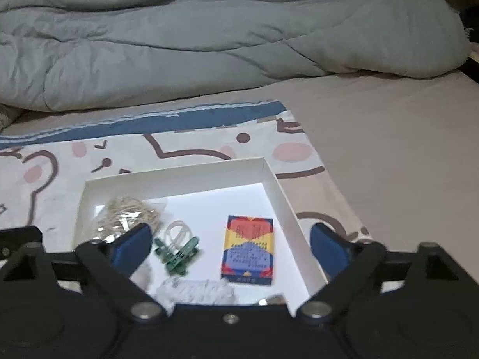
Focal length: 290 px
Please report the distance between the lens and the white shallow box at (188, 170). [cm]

approx. 41.8 cm

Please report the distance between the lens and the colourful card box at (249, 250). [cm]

approx. 33.9 cm

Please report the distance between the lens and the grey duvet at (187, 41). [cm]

approx. 67.0 cm

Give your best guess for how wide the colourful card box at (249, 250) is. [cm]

approx. 6.2 cm

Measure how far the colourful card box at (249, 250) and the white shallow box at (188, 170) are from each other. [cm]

approx. 14.8 cm

